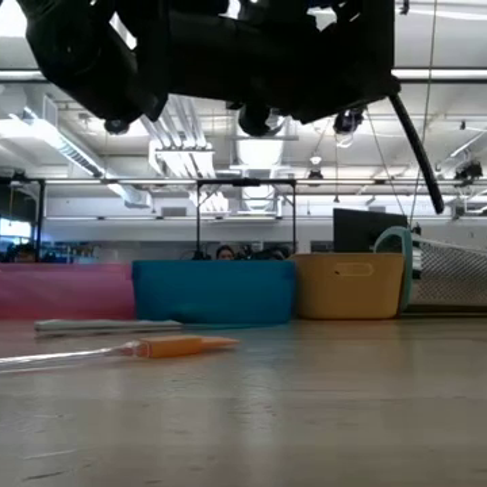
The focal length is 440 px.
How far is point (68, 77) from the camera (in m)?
0.294
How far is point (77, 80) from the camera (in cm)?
29.4
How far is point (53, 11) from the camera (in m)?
0.296
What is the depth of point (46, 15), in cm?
29.7
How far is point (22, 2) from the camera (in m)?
0.317
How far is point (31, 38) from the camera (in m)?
0.297
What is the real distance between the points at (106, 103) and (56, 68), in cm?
4.5
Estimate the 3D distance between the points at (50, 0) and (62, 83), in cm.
5.6
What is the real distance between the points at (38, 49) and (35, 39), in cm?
0.7
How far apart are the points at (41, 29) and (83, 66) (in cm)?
4.0
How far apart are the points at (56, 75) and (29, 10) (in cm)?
6.0
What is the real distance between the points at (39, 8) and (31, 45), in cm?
2.6
